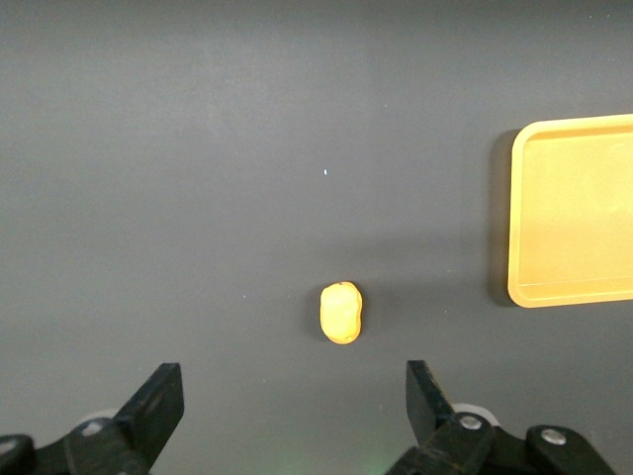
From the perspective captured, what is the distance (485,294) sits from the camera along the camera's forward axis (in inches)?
23.13

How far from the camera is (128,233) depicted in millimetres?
557

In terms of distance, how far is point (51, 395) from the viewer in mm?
614

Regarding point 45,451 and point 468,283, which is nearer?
point 45,451

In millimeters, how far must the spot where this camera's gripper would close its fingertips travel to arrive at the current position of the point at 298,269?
412

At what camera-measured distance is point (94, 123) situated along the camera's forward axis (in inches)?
20.54

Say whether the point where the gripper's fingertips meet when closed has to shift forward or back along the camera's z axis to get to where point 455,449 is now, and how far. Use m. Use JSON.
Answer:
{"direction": "back", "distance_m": 0.071}

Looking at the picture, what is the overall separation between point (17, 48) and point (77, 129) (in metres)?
0.12

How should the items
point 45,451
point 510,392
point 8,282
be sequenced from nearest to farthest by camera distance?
point 45,451, point 8,282, point 510,392

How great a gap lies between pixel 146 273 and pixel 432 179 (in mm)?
442

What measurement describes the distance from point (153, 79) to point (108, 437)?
0.52m

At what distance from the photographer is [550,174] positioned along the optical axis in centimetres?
54.5

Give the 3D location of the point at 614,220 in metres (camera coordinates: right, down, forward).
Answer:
(0.436, -0.032, 0.562)

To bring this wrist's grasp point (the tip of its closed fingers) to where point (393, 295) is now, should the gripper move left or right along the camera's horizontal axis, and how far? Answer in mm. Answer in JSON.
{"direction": "right", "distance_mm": 123}

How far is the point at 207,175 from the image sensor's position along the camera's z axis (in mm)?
540

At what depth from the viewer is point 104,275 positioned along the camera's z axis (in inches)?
22.46

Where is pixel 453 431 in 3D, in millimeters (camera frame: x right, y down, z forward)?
(36, 51, 102)

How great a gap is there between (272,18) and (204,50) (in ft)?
0.33

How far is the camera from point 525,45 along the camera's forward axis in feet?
1.67

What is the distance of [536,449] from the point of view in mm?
94

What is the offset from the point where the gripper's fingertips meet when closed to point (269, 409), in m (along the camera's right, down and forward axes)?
(-0.072, 0.212, 0.462)

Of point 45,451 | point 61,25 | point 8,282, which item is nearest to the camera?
point 45,451

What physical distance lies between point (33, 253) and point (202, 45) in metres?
0.39

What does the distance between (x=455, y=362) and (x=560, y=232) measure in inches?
10.05

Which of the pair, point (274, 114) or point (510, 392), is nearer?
point (274, 114)

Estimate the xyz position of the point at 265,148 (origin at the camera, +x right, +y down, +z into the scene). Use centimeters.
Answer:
(-7.5, -12.9, 53.4)

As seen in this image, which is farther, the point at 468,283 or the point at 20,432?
the point at 20,432
